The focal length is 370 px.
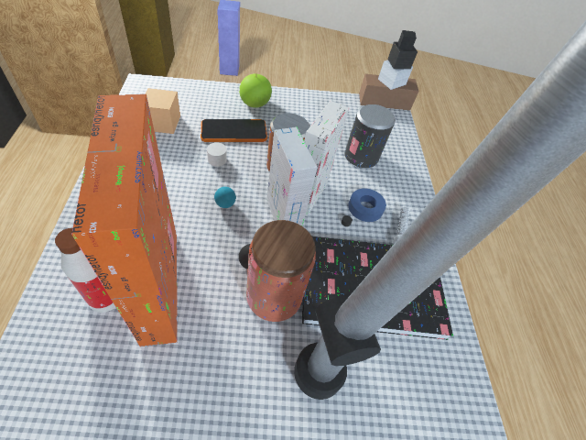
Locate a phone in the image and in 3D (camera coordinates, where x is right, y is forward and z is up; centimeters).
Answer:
(233, 130), at (-13.1, 80.8, 19.5)

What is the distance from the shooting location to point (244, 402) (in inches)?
19.52

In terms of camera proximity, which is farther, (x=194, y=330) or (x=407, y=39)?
(x=407, y=39)

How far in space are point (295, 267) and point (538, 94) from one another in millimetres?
316

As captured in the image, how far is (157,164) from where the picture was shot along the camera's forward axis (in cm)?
46.7

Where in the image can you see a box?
[129,219]

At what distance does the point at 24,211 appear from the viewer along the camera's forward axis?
1647mm

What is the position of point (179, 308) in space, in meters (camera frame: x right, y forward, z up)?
(-0.176, 0.560, -0.135)

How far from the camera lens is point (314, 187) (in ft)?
2.087

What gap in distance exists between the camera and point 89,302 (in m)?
0.512

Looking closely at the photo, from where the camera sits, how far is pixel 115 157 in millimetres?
351

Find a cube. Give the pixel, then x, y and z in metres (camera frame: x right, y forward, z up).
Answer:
(406, 39), at (0.237, 0.811, 0.379)

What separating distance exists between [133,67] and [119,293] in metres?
2.476

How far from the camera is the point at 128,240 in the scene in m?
0.316

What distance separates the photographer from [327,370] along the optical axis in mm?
453

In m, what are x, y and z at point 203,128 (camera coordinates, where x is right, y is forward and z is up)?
(-0.196, 0.800, 0.198)

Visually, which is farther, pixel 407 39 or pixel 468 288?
pixel 468 288

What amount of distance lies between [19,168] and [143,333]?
71.71 inches

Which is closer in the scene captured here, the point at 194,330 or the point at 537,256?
the point at 194,330

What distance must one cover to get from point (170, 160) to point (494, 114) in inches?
96.68
